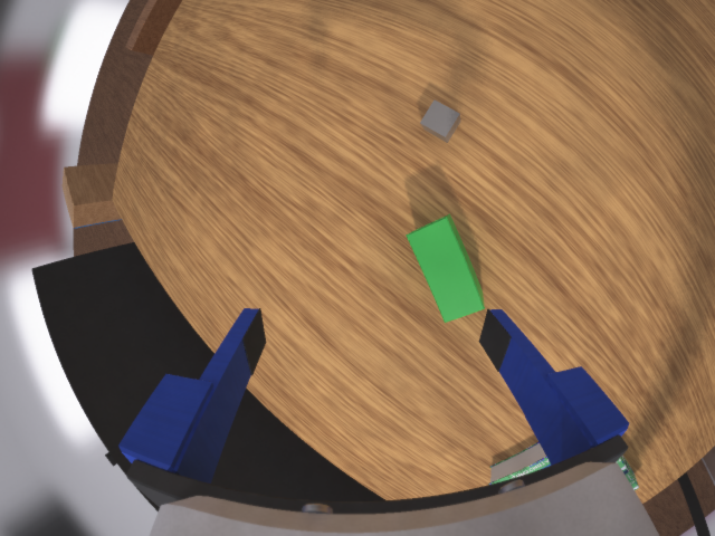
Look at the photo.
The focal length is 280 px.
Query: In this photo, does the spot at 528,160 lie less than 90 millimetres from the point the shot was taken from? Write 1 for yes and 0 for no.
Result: 0
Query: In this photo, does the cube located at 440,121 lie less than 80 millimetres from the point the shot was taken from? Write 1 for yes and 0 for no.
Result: 0
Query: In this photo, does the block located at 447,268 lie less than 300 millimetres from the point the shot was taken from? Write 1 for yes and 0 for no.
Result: 1
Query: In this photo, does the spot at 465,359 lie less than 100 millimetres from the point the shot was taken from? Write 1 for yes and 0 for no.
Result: 0
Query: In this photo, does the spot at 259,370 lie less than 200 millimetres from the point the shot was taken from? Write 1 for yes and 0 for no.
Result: 0
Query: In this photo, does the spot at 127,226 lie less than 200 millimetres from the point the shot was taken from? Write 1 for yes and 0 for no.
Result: 0
